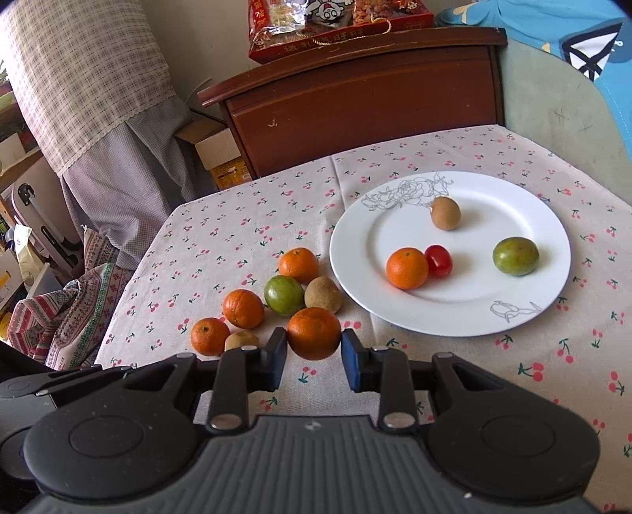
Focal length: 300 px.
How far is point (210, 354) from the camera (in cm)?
20.7
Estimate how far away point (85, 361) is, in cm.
39.3
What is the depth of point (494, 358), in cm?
14.5
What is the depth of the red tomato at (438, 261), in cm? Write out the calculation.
Real span ≈ 2.4 cm
Opposite edges: (434, 244), (443, 278)
Apparent span = √((443 - 434)² + (278 - 244)²) = 35 px
Depth = focal length × real span / apparent span = 300 × 2.4 / 35 = 20.6 cm
